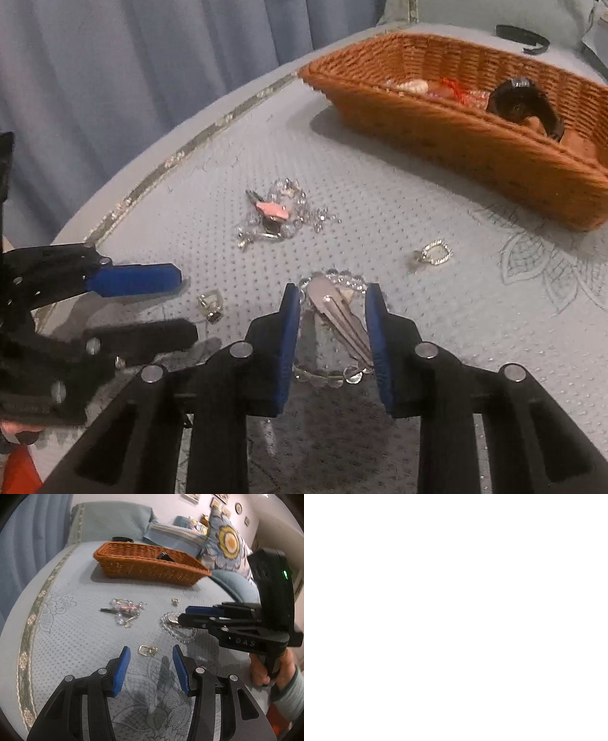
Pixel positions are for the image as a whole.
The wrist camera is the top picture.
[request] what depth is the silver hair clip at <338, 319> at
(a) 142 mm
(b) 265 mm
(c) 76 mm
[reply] (a)
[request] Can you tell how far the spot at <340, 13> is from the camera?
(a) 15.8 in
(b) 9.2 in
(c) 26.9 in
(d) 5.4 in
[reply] (c)
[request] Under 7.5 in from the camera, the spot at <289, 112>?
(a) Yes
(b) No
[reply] (b)
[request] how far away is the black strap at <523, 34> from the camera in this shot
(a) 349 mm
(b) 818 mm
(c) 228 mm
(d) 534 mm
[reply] (d)
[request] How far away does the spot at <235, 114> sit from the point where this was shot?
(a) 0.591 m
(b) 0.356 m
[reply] (b)
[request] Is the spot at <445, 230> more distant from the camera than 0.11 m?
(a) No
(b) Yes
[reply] (b)
